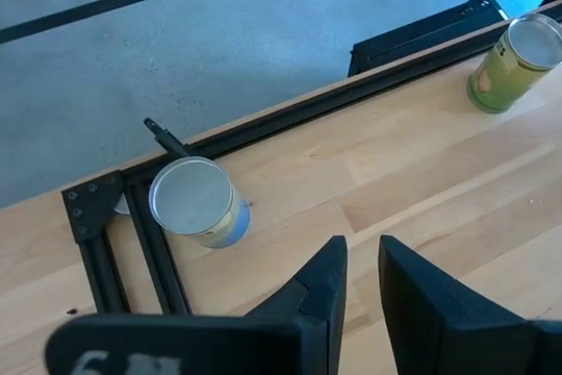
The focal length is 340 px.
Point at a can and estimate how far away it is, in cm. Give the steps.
Location: (530, 50)
Edge pixels: (497, 42), (533, 84)
Apparent span = √((533 - 497)² + (84 - 42)²) = 55 px
Actual span ≈ 6.1 cm
Distance = focal length · actual span / apparent span = 340 · 6.1 / 55 = 37.7 cm
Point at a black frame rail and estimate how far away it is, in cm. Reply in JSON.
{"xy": [91, 198], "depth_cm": 34.6}
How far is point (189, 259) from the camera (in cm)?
36.0
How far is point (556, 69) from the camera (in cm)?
46.6
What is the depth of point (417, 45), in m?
0.87
